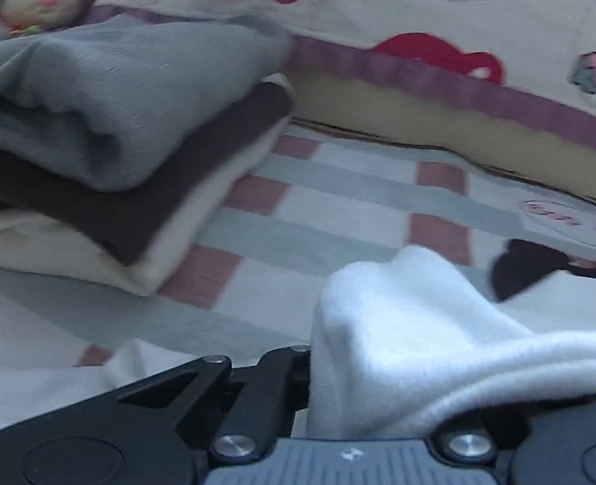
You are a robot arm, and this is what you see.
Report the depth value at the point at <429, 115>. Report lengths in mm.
The depth of the point at <429, 115> is 512 millimeters.
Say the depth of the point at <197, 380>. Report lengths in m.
Along the camera's viewing axis, the point at <197, 380> is 0.086 meters out.
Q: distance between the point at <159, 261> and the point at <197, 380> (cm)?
Measured in 3D, the distance from the point at <159, 261> to the point at <197, 380> is 20.9 centimeters.
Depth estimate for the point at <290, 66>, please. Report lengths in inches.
Looking through the camera, the point at <290, 66> is about 20.8 inches away.
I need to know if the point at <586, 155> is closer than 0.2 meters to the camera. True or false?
False
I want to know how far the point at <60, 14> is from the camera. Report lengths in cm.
The point at <60, 14> has a depth from the camera of 45.5 centimeters.
